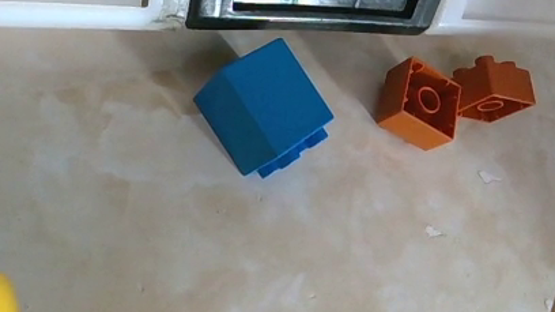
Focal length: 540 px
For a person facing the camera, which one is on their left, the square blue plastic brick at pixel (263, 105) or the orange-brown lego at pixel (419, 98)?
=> The orange-brown lego.
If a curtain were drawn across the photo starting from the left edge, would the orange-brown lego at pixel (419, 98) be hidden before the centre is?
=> No.
